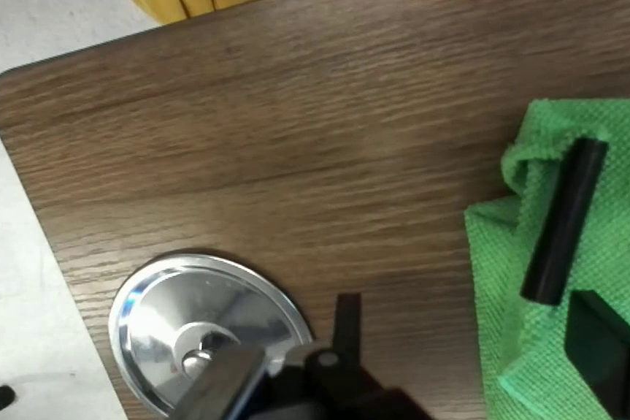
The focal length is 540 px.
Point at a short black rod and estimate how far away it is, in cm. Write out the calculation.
Position in the image: (564, 219)
Endpoints: (538, 302), (590, 139)
Size in the image = sqrt((590 - 538)^2 + (302 - 139)^2) = 171 px
Actual size: about 5.4 cm
Depth = focal length * actual size / size in the image = 540 * 5.4 / 171 = 17.1 cm
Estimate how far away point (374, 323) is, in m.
0.235
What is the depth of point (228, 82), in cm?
20.8
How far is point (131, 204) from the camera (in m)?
0.236
